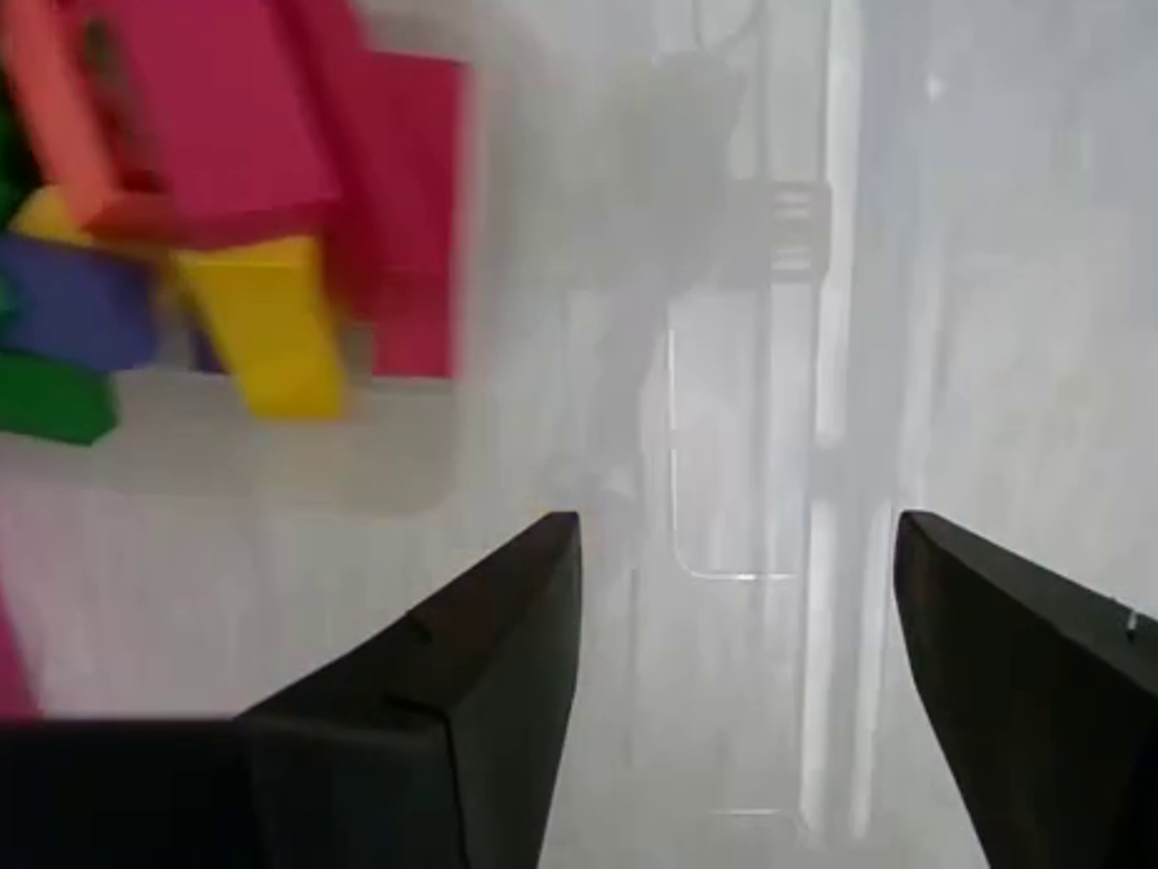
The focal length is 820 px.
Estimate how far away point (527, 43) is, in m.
0.22
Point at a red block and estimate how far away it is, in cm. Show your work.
Pixel: (210, 71)
Endpoints: (144, 122), (294, 68)
Span in pixels = √((294 − 144)² + (122 − 68)²) = 159 px
Real span ≈ 3.0 cm
Distance = focal length × real span ÷ span in pixels = 820 × 3.0 ÷ 159 = 15.5 cm
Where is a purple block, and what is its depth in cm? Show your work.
Pixel: (83, 320)
Endpoints: (50, 359), (72, 248)
Span in pixels = √((72 − 50)² + (359 − 248)²) = 113 px
Real span ≈ 2.7 cm
Distance = focal length × real span ÷ span in pixels = 820 × 2.7 ÷ 113 = 19.6 cm
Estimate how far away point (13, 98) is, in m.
0.19
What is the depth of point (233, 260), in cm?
16.9
